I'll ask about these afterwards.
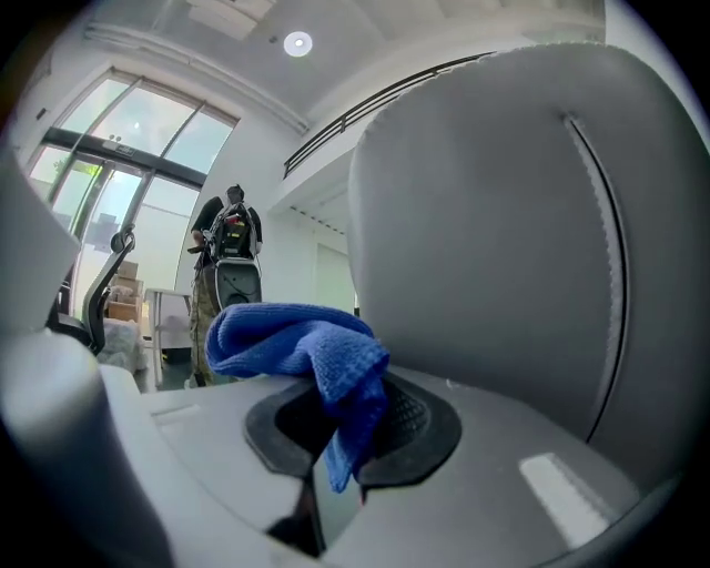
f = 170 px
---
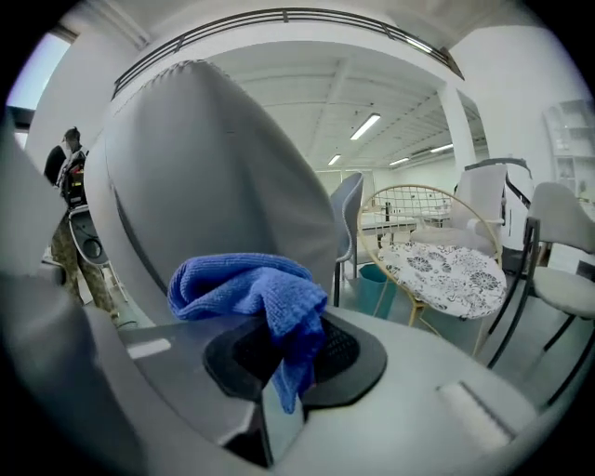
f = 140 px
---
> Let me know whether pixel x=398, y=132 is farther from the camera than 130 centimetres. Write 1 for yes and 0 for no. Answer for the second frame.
1
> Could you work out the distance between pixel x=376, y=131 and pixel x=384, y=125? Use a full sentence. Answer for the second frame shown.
As the crow flies, pixel x=376, y=131 to pixel x=384, y=125 is 38 centimetres.
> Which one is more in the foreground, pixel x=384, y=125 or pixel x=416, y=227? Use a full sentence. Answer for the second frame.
Between pixel x=416, y=227 and pixel x=384, y=125, the nearer to the camera turns out to be pixel x=416, y=227.
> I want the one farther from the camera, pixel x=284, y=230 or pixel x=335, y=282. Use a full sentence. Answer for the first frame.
Ranking pixel x=284, y=230 and pixel x=335, y=282 by depth, the farther comes out as pixel x=335, y=282.
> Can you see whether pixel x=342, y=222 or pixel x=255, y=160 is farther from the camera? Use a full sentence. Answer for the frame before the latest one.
Comparing pixel x=342, y=222 with pixel x=255, y=160, the object at greater depth is pixel x=342, y=222.
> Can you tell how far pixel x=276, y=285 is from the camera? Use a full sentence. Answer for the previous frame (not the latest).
Pixel x=276, y=285 lies at roughly 293 centimetres from the camera.
